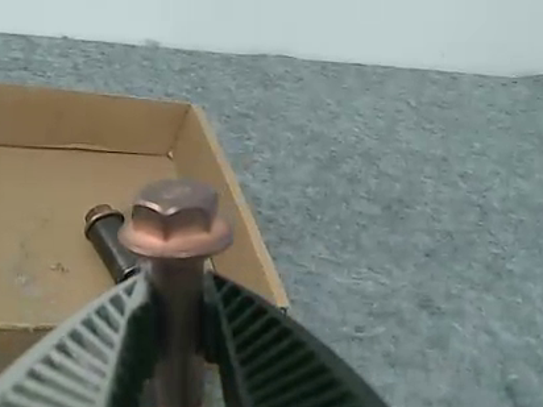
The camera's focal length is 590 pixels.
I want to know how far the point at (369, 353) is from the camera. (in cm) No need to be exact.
Estimated at 28cm.
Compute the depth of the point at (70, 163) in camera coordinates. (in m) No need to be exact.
Somewhere near 0.31m.
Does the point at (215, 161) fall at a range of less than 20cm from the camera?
no
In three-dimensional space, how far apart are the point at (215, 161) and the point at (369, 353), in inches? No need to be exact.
That's roughly 5in.
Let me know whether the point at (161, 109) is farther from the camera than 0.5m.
no
